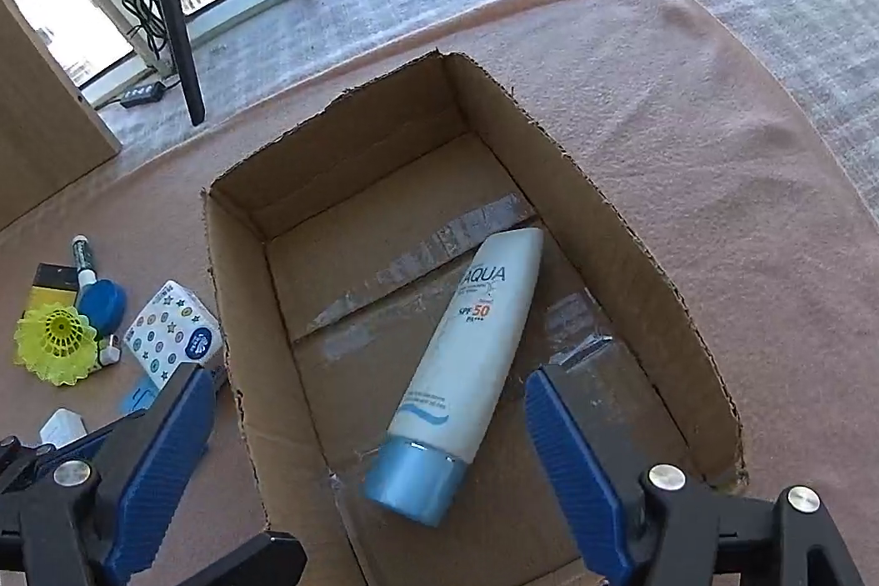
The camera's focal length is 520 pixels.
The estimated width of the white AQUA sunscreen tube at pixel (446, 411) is 37 millimeters.
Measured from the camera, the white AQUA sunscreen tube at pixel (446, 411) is 205 millimeters away.
